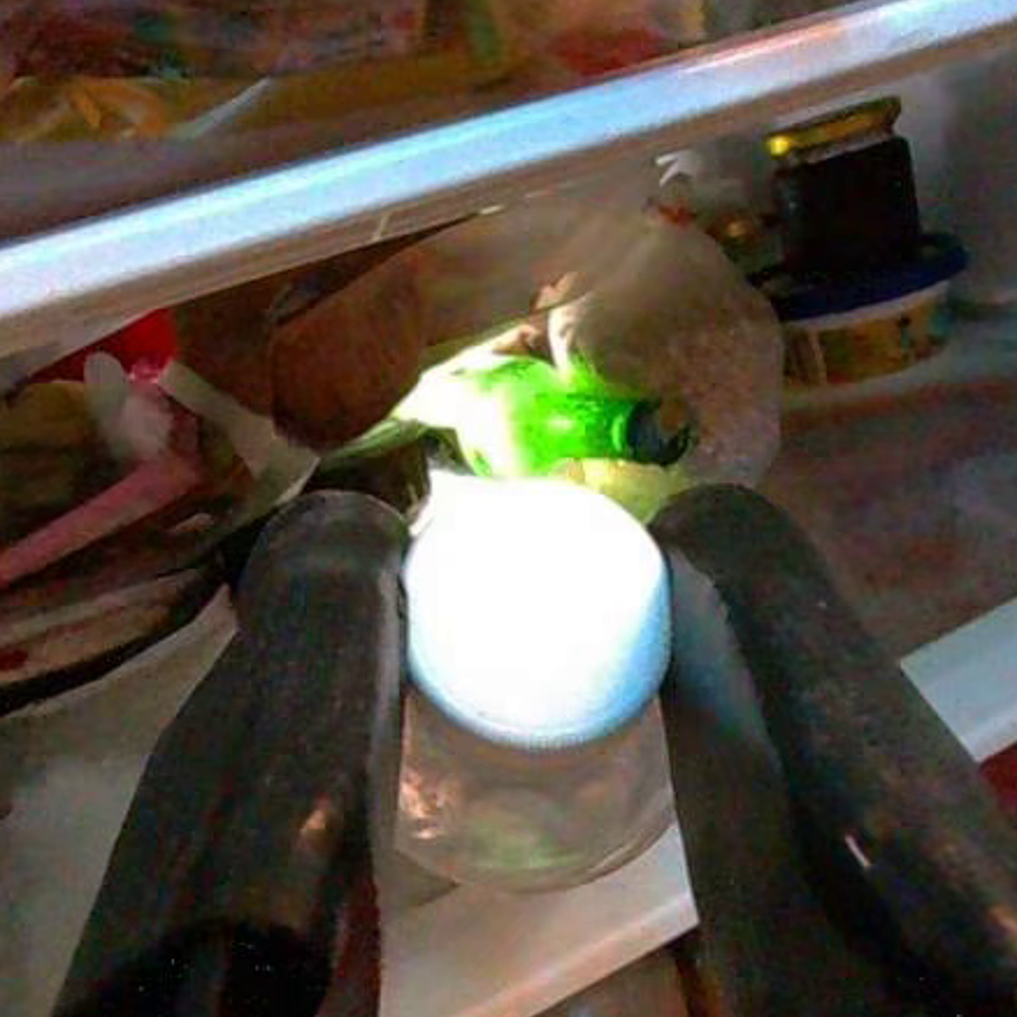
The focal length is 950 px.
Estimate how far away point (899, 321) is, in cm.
44.7
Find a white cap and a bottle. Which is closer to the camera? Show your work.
White cap: pixel (539, 621), depth ≈ 8.5 cm
Bottle: pixel (518, 419), depth ≈ 45.1 cm
Compare the depths: 8.5 < 45.1
Closer: white cap
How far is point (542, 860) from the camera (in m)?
0.109
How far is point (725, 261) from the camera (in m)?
0.439
